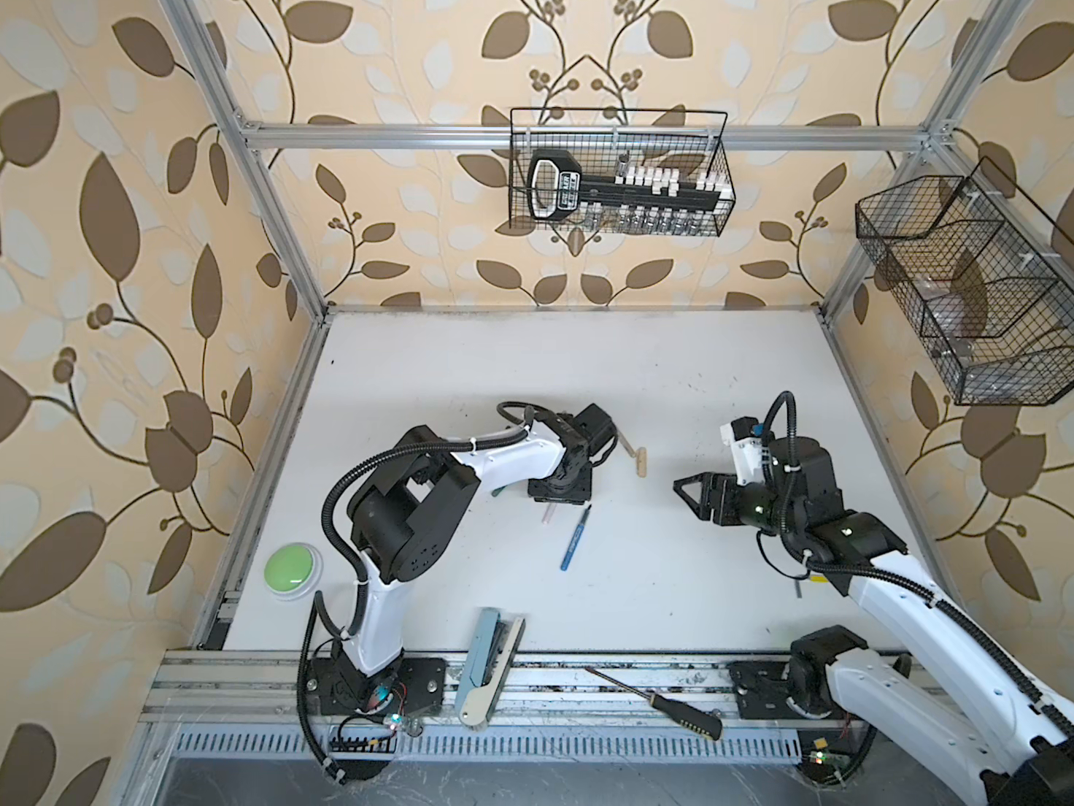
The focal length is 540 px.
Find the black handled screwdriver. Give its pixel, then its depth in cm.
(706, 725), 70.3 cm
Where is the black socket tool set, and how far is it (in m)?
(633, 199), 0.858 m
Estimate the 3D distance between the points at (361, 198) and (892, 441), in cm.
114.8
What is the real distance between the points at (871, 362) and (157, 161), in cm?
135.2
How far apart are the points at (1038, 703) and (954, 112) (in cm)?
86.3
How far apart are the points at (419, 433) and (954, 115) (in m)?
0.994
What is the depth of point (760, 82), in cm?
87.5
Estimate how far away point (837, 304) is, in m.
1.210
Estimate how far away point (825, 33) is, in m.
0.821
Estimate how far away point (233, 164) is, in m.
0.954
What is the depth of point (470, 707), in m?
0.704
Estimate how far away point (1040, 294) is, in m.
0.695
